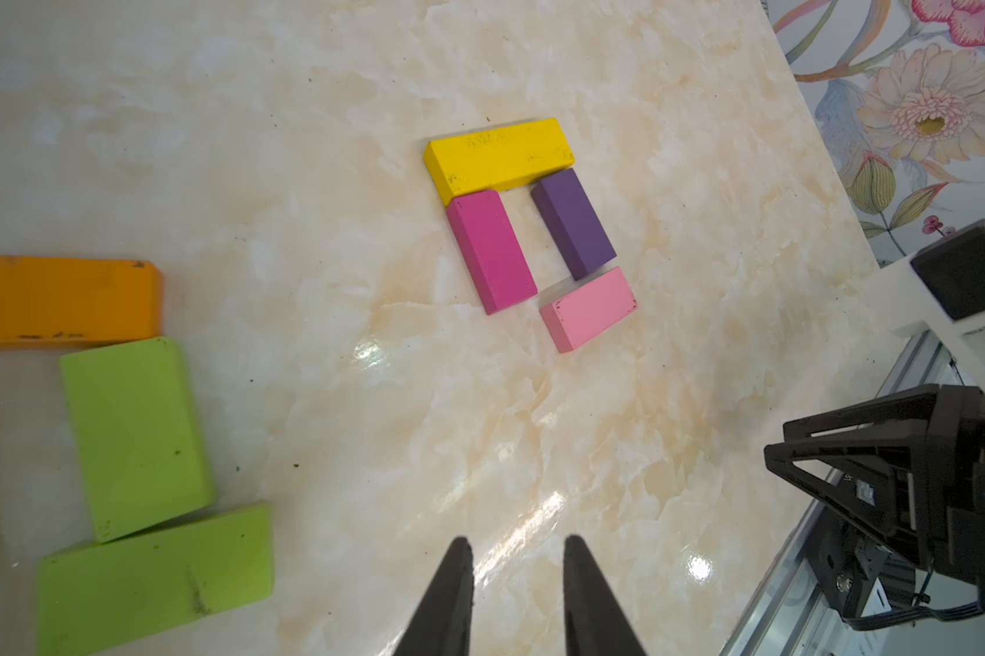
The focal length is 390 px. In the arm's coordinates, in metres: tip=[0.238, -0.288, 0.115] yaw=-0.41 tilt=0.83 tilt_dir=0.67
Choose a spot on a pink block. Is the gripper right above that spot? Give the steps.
Pink block: at (500, 274)
Where the gripper would land: (421, 503)
Offset right in the picture ≈ 0.031 m
Offset up in the picture ≈ 0.107 m
Picture right, in the arm's axes = (cos(yaw), sin(yaw)) = (cos(-0.41), sin(-0.41)) = (0.917, -0.399)
Picture up, in the arm's axes = (-sin(yaw), cos(yaw)) = (0.399, 0.917)
Move = offset right × picture right + offset up × picture up = 0.031 × (0.917, -0.399) + 0.107 × (0.399, 0.917) = (0.071, 0.086) m
Target = tip + move = (0.238, -0.288) + (0.071, 0.086) = (0.309, -0.202) m
Distance to move = √(0.071² + 0.086²) = 0.112 m
Lined up (within 0.02 m)? 0.112 ≥ 0.02, so no
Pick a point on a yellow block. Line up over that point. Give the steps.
Yellow block: at (504, 158)
Where the gripper would land: (421, 503)
Offset right in the picture ≈ 0.033 m
Offset up in the picture ≈ 0.173 m
Picture right, in the arm's axes = (cos(yaw), sin(yaw)) = (cos(-0.41), sin(-0.41)) = (0.917, -0.399)
Picture up, in the arm's axes = (-sin(yaw), cos(yaw)) = (0.399, 0.917)
Move = offset right × picture right + offset up × picture up = 0.033 × (0.917, -0.399) + 0.173 × (0.399, 0.917) = (0.099, 0.145) m
Target = tip + move = (0.238, -0.288) + (0.099, 0.145) = (0.337, -0.143) m
Distance to move = √(0.099² + 0.145²) = 0.176 m
Lined up already (within 0.02 m)? 0.176 ≥ 0.02, so no
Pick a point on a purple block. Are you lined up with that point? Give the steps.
Purple block: at (562, 201)
Where the gripper would land: (421, 503)
Offset right in the picture ≈ 0.072 m
Offset up in the picture ≈ 0.159 m
Picture right, in the arm's axes = (cos(yaw), sin(yaw)) = (cos(-0.41), sin(-0.41)) = (0.917, -0.399)
Picture up, in the arm's axes = (-sin(yaw), cos(yaw)) = (0.399, 0.917)
Move = offset right × picture right + offset up × picture up = 0.072 × (0.917, -0.399) + 0.159 × (0.399, 0.917) = (0.129, 0.117) m
Target = tip + move = (0.238, -0.288) + (0.129, 0.117) = (0.367, -0.171) m
Distance to move = √(0.129² + 0.117²) = 0.174 m
Lined up (within 0.02 m)? 0.174 ≥ 0.02, so no
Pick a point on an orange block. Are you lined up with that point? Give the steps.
Orange block: at (58, 301)
Where the gripper would land: (421, 503)
Offset right in the picture ≈ -0.129 m
Offset up in the picture ≈ 0.069 m
Picture right, in the arm's axes = (cos(yaw), sin(yaw)) = (cos(-0.41), sin(-0.41)) = (0.917, -0.399)
Picture up, in the arm's axes = (-sin(yaw), cos(yaw)) = (0.399, 0.917)
Move = offset right × picture right + offset up × picture up = -0.129 × (0.917, -0.399) + 0.069 × (0.399, 0.917) = (-0.091, 0.115) m
Target = tip + move = (0.238, -0.288) + (-0.091, 0.115) = (0.147, -0.173) m
Distance to move = √((-0.091)² + 0.115²) = 0.147 m
Lined up (within 0.02 m)? 0.147 ≥ 0.02, so no
